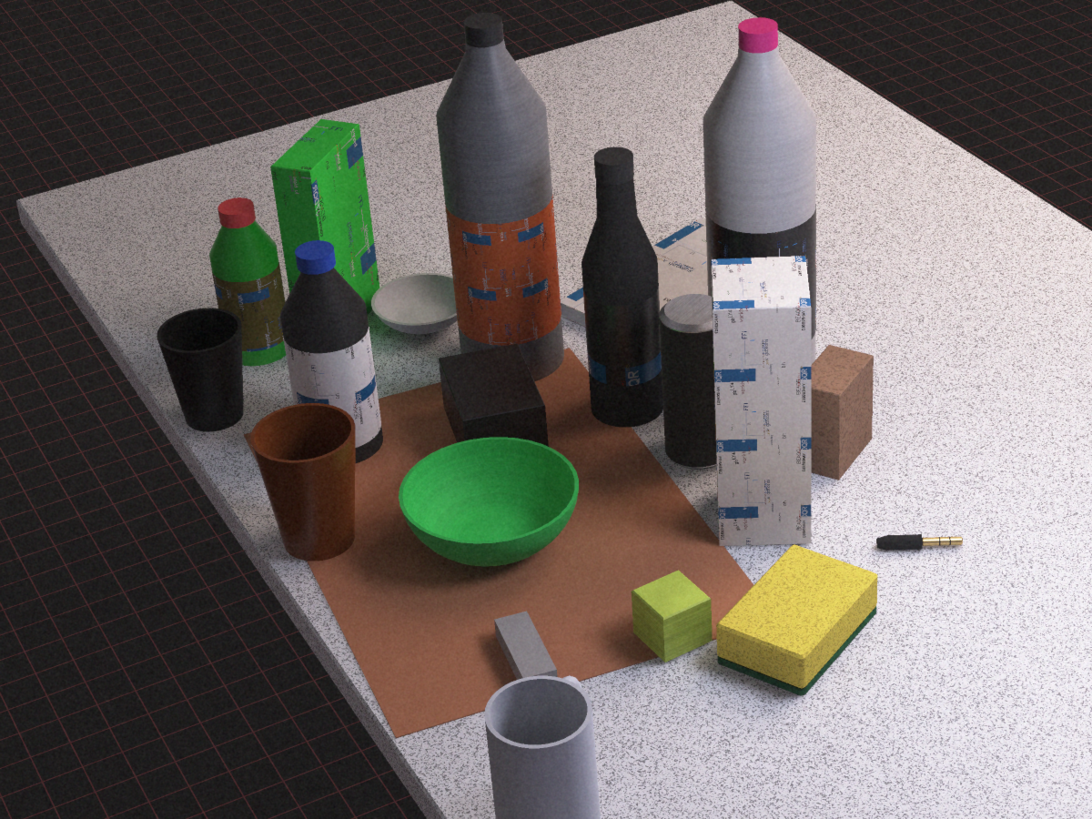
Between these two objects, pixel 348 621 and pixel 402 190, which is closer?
pixel 348 621

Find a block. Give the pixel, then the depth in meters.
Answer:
[523,646], 1.561 meters

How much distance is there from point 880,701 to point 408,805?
101.2 cm

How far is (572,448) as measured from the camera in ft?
5.860

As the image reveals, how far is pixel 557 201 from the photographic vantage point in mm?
2132

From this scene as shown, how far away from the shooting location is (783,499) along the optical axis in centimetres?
163.9

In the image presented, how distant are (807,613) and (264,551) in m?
0.428

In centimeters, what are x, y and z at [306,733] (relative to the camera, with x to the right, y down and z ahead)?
(-27.2, 36.9, 253.2)

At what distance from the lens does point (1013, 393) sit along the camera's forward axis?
71.29 inches

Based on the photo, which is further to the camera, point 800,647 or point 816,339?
point 816,339

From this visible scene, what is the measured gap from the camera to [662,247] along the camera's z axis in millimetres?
2015

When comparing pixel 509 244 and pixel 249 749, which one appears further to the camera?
pixel 249 749

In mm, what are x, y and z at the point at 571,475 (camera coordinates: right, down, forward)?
(20, 50, 1679)

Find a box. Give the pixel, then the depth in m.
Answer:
(492, 396), 1.766 m

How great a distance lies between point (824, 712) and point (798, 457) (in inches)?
7.99

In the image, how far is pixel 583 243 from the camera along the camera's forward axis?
206.2 centimetres

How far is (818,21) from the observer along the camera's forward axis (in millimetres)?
4039

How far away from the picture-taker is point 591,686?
1.546 meters

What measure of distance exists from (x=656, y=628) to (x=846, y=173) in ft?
2.402
